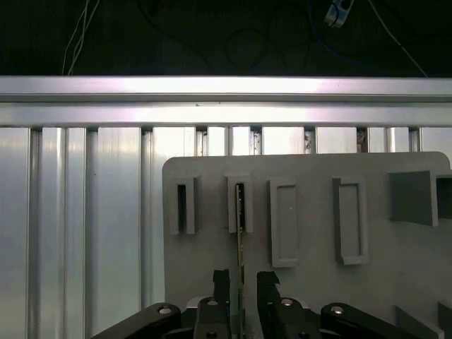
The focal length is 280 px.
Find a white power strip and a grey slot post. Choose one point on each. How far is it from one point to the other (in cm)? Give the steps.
White power strip: at (335, 18), depth ≈ 105.2 cm
Grey slot post: at (349, 190), depth ≈ 18.9 cm
Offset across the image ≈ 68.9 cm
Depth offset = 105.2 − 18.9 = 86.3 cm
Total distance = √(offset across the image² + depth offset²) = √(68.9² + 86.3²) = 110.4 cm
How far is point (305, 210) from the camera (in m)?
0.196
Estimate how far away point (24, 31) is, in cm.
104.9
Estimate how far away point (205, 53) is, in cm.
105.3
